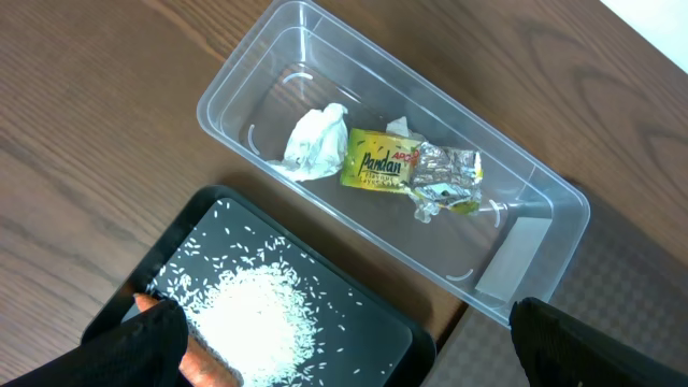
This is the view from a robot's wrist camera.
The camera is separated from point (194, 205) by 33.4 centimetres.
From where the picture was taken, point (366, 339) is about 35.7 centimetres away.
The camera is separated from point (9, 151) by 32.4 centimetres.
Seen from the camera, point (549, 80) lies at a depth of 41.6 centimetres.
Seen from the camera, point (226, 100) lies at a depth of 28.0 centimetres.
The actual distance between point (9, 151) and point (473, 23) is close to 49.8 centimetres.
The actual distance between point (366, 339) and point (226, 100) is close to 26.4 centimetres.
